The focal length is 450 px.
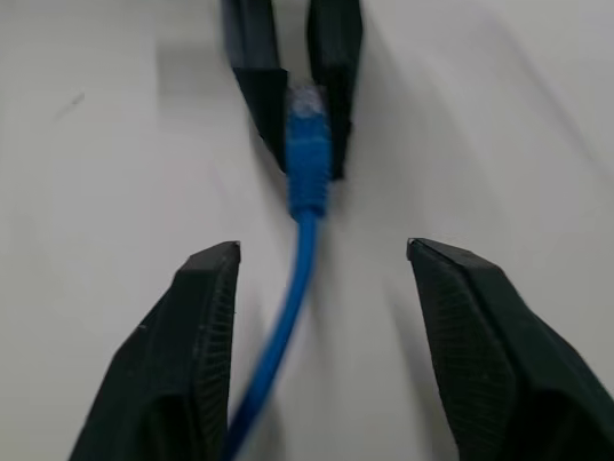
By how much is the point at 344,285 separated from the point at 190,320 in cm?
7.6

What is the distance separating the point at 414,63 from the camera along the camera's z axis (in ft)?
0.649

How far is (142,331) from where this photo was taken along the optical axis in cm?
6.9

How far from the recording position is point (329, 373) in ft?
0.416

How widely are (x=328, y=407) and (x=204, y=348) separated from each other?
0.067m

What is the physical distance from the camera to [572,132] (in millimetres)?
191

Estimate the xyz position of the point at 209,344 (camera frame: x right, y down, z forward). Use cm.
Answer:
(-1.5, 1.7, 6.9)

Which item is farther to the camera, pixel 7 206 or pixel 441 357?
pixel 7 206

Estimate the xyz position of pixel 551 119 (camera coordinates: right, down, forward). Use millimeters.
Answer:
(103, -47, 193)

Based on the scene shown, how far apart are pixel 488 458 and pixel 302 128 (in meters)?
0.085

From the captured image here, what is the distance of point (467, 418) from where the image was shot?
0.077 meters

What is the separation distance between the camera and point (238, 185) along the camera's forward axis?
0.157 m

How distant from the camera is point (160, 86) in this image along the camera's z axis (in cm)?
17.5

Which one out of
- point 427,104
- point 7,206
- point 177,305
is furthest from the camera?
point 427,104

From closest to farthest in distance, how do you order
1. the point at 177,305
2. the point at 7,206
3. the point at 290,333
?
the point at 177,305 → the point at 290,333 → the point at 7,206

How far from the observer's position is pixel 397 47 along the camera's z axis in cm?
20.1

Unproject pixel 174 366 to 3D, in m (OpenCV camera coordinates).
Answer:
(-0.019, 0.019, 0.063)

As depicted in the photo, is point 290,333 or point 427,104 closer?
point 290,333

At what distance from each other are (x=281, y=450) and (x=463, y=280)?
69 millimetres

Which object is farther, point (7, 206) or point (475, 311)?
point (7, 206)

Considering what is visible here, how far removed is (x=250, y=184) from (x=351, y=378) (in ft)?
0.237

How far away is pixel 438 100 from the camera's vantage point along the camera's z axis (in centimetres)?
18.9

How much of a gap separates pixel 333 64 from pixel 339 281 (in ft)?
0.212
